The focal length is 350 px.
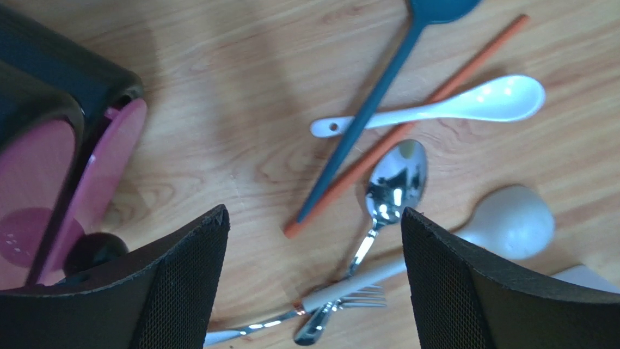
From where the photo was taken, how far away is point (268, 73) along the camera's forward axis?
0.20m

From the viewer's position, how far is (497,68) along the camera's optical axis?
0.20m

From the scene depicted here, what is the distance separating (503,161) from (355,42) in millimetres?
123

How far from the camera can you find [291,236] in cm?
23.1

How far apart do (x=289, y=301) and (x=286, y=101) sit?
0.462 ft

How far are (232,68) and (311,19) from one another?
50 millimetres

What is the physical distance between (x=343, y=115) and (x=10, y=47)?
15.2 centimetres

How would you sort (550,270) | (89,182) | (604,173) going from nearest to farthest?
(89,182)
(604,173)
(550,270)

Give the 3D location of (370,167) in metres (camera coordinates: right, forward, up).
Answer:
(0.038, 0.219, 0.004)

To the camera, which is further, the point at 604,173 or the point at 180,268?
the point at 604,173

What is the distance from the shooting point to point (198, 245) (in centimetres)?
11.3

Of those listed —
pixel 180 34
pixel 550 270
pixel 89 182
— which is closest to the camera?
pixel 89 182

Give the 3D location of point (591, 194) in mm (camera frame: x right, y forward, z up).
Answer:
(195, 239, -14)

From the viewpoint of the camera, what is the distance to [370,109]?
7.88 inches

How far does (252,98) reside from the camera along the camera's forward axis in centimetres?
19.9

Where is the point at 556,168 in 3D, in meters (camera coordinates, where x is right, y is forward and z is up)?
(0.163, 0.230, 0.004)

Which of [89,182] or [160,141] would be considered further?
[160,141]

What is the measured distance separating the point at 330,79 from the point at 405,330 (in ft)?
0.64

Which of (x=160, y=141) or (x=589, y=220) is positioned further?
(x=589, y=220)

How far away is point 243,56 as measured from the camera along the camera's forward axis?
0.19 meters

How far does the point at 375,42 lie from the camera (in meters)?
0.19

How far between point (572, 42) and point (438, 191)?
11.6 cm

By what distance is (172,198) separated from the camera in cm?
21.7
